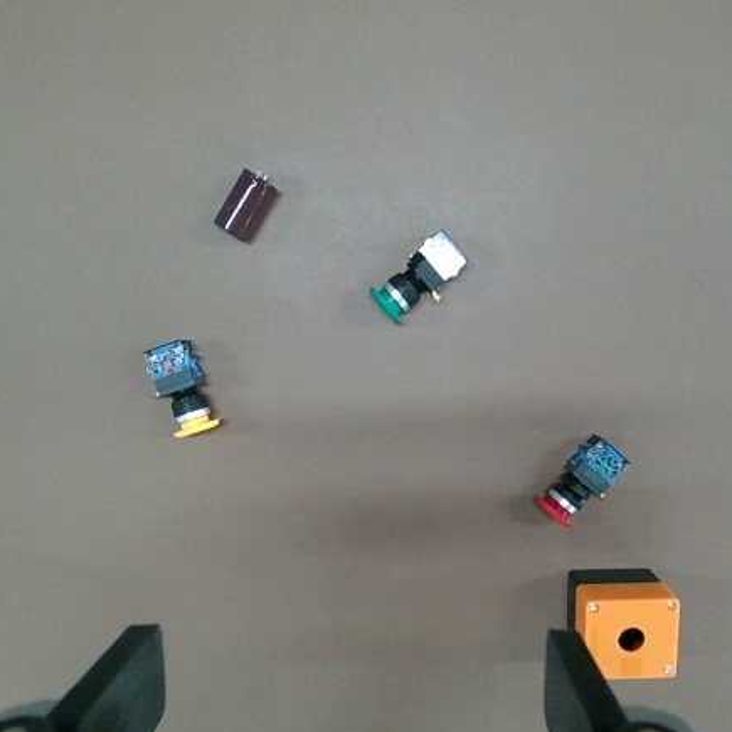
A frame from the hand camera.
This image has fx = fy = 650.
After a top-bottom mirror of this image, would the part of the holed box at (626, 625) sit in the left or right half?
right
Suppose the lens faces south horizontally: is the holed box at (626, 625) more to the west or east of the image centre?
west
